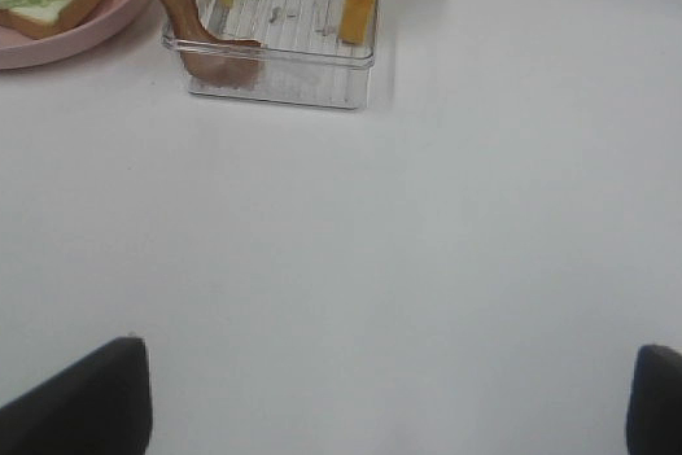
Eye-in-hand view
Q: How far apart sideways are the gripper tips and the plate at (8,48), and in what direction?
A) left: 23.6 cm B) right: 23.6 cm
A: A)
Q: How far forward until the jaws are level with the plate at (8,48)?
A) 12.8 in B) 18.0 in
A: A)
